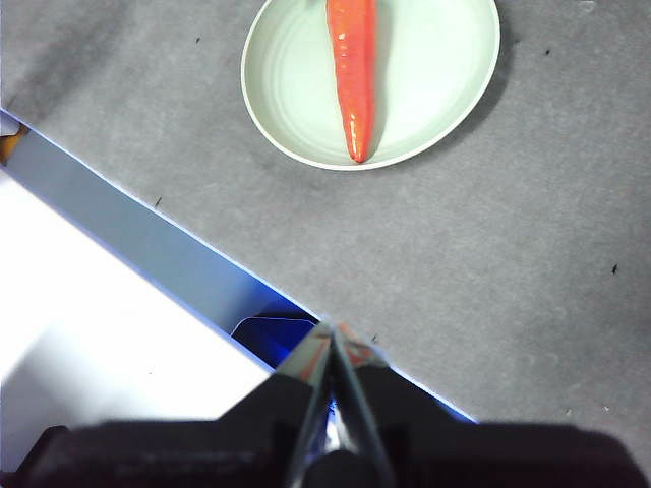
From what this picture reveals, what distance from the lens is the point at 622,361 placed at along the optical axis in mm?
280

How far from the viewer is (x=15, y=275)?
1.390 ft

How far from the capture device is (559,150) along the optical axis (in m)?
0.32

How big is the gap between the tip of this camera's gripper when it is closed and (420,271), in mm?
201

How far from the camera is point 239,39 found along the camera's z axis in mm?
417

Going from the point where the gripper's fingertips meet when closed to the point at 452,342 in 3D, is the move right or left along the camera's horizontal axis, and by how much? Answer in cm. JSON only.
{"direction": "right", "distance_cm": 8.0}

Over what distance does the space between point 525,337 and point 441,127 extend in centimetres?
15.3

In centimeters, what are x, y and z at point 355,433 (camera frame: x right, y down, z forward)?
(0.4, 3.9, 9.4)

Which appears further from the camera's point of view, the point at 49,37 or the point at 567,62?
the point at 49,37

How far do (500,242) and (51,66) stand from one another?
466mm

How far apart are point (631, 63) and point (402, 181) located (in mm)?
177

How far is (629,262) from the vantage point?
0.29 m

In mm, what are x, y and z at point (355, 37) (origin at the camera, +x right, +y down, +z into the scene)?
(16, -154, 344)

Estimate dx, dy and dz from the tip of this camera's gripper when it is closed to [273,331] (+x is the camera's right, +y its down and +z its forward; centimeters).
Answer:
(-13.8, 17.8, 90.8)

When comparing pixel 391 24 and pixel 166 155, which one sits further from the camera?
pixel 166 155

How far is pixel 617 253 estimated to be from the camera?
11.60 inches

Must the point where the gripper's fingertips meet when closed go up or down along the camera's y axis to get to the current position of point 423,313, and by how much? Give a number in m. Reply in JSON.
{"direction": "down", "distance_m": 0.023}

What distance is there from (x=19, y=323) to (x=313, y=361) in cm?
41.5

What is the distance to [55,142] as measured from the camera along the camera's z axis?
438mm

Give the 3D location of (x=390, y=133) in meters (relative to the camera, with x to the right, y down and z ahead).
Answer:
(0.044, -0.084, 0.354)

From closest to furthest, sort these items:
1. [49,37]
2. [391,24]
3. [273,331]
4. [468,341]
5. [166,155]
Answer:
[468,341], [391,24], [166,155], [49,37], [273,331]

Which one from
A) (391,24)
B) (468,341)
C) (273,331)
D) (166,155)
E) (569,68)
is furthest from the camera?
(273,331)

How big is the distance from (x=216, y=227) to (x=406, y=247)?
155mm

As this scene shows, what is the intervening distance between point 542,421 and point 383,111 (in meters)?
0.24

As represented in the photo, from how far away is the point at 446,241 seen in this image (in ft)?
1.07

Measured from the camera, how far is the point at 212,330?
1.227ft
